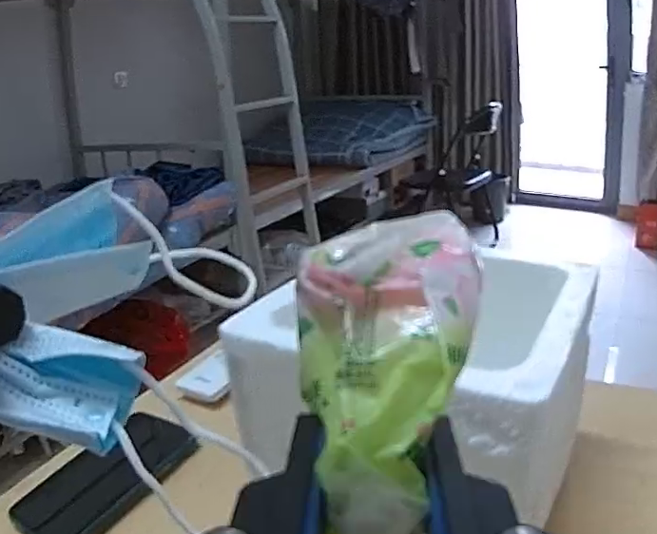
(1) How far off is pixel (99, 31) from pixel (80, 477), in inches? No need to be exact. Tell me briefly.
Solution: As the crow flies, pixel (80, 477) to pixel (99, 31) is 102 inches.
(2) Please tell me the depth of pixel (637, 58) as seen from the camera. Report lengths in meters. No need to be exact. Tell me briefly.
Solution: The camera sees pixel (637, 58) at a depth of 3.00 meters.
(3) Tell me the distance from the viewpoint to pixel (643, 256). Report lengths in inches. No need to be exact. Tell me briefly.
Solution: Pixel (643, 256) has a depth from the camera of 107 inches.
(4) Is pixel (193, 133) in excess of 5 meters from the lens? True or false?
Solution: false
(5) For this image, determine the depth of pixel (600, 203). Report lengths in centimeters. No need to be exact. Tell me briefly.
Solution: Pixel (600, 203) lies at roughly 338 centimeters from the camera.
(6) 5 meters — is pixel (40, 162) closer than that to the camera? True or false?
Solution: true
